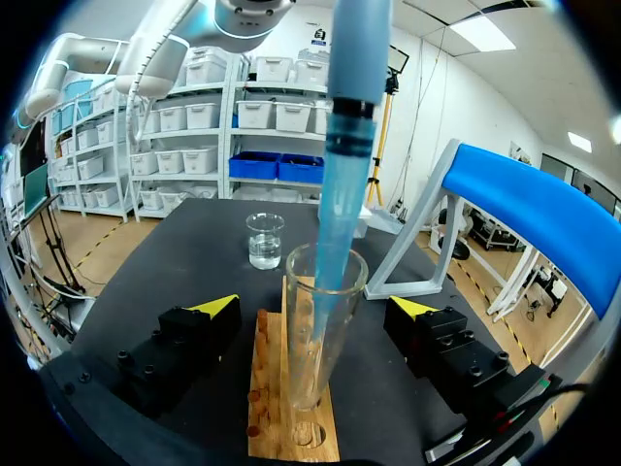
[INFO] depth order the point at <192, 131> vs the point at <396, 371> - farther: The point at <192, 131>
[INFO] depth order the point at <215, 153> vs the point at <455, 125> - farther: The point at <455, 125>
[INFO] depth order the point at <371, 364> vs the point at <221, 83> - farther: The point at <221, 83>
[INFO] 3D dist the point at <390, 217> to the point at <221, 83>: 1.67 m
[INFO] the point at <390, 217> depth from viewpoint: 0.56 m
